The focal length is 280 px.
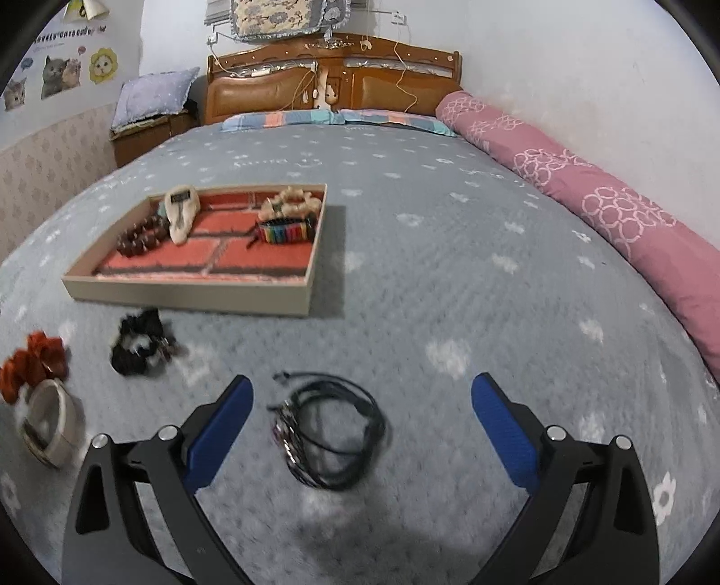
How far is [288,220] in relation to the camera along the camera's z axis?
31.0cm

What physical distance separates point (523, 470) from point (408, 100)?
1.93 m

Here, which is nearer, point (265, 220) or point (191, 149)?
point (265, 220)

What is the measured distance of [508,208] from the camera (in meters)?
0.46

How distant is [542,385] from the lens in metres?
0.18

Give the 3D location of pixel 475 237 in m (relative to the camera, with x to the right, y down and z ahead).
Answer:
(0.158, -0.081, 0.355)

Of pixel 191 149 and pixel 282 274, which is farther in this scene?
pixel 191 149

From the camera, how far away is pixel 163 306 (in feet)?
0.71

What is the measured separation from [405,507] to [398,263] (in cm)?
23.4

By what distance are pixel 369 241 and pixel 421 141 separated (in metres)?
0.89

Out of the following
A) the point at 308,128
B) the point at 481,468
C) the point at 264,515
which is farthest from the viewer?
the point at 308,128

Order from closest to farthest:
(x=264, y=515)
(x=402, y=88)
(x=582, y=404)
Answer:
(x=264, y=515) < (x=582, y=404) < (x=402, y=88)

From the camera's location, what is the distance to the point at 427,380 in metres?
0.19

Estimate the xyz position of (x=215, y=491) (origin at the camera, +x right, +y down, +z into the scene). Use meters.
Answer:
(-0.084, 0.114, 0.115)

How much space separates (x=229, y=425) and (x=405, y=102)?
191.5cm

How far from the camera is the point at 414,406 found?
0.17 metres

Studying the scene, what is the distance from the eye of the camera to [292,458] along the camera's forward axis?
13.1 cm

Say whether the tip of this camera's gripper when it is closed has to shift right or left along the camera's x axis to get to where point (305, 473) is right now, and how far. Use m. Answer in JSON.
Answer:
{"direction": "left", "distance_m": 0.031}

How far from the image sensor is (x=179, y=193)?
332 mm

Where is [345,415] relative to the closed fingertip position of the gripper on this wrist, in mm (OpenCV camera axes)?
(-11, 40, 37)

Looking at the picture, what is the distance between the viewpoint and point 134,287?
19.9 centimetres

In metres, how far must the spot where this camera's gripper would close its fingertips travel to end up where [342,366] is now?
0.07

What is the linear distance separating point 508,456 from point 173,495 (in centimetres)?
9.7

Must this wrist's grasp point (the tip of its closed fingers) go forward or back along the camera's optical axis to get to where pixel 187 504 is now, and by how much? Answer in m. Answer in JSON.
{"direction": "back", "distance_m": 0.090}

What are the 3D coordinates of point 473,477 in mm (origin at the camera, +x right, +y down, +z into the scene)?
(67, 108, 129)

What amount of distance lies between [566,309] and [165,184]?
0.81 m

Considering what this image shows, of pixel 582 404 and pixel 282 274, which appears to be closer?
pixel 582 404
